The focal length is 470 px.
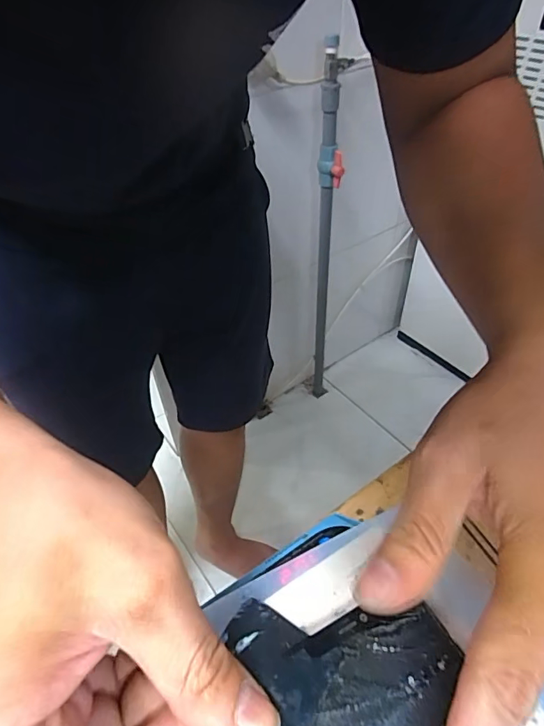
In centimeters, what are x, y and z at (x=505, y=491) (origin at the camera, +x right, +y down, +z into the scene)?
(8.1, 4.4, 16.3)

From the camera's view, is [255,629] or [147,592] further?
[255,629]

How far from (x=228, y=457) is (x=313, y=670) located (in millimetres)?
699

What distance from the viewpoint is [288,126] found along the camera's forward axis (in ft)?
2.97

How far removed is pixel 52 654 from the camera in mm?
126

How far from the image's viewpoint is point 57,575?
0.432 ft

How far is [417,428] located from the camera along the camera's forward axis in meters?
1.23

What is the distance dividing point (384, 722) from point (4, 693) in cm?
11.4

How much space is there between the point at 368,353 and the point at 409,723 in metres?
1.34

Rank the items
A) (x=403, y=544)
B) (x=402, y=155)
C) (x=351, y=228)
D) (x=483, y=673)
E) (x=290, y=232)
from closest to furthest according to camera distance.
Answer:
(x=483, y=673) < (x=403, y=544) < (x=402, y=155) < (x=290, y=232) < (x=351, y=228)

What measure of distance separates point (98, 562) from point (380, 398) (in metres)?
1.25

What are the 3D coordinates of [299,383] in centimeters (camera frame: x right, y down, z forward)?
(7.9, 6.1, 136.6)

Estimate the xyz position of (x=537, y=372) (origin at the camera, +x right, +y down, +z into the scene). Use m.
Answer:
(0.103, 0.004, 0.182)

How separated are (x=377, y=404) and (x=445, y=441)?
3.842 feet

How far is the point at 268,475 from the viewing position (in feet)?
3.88

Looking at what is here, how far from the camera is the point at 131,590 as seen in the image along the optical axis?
13.6 centimetres

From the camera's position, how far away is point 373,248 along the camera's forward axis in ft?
4.07

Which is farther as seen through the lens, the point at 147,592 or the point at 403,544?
the point at 403,544

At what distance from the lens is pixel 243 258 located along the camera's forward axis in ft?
1.83

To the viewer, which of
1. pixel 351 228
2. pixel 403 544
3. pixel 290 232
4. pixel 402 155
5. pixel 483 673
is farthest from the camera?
pixel 351 228

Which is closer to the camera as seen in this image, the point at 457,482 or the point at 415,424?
the point at 457,482

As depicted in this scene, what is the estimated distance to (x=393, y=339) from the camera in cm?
146.3

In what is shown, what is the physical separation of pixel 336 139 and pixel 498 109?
24.92 inches
